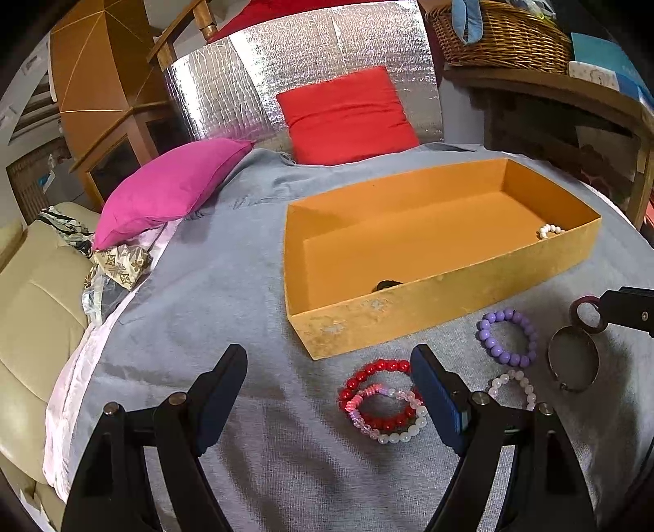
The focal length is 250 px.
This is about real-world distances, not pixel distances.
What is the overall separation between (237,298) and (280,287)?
0.196 feet

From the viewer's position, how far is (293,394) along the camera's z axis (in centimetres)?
19.3

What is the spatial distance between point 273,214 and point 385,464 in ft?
1.43

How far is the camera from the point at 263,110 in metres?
0.76

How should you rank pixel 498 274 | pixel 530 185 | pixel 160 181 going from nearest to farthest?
pixel 498 274 < pixel 530 185 < pixel 160 181

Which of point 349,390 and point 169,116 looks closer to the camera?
point 349,390

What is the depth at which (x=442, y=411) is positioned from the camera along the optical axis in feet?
0.24

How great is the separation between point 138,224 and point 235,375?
1.632 feet

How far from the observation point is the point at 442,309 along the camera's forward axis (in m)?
0.19

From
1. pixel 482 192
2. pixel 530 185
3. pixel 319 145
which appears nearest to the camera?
pixel 530 185

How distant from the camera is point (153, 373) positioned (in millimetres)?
242

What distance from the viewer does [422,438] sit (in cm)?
13.9

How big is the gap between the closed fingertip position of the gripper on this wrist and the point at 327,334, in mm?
58

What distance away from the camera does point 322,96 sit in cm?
68.8

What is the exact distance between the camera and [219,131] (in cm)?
79.1

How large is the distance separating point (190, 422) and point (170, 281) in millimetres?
414

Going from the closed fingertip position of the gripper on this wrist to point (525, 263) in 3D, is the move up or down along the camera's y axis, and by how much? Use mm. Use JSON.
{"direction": "up", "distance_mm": 50}

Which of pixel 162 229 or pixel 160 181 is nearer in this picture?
pixel 160 181

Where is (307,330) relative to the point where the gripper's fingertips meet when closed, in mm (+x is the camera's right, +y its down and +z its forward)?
(-14, 2, 52)

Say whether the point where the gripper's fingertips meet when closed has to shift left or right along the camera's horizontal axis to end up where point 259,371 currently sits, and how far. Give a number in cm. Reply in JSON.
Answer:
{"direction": "left", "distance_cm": 6.3}

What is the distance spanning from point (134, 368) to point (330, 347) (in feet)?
0.92

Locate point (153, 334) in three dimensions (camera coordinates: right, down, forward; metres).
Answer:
(-0.253, 0.079, 0.295)

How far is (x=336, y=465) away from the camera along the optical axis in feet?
0.46

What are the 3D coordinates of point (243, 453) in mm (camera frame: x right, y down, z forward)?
(-67, 139, 159)

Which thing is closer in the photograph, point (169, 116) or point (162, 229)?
point (162, 229)

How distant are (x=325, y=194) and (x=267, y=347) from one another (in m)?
0.20

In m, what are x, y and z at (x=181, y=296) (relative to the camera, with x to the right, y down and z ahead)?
(-0.229, 0.025, 0.346)
